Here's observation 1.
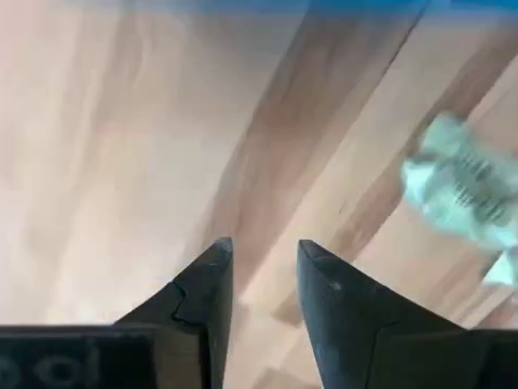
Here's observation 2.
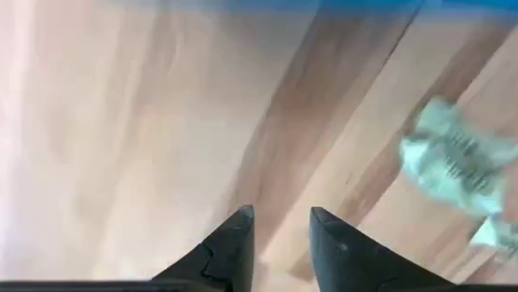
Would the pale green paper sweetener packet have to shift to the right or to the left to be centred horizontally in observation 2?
Left
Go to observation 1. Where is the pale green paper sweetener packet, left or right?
Right
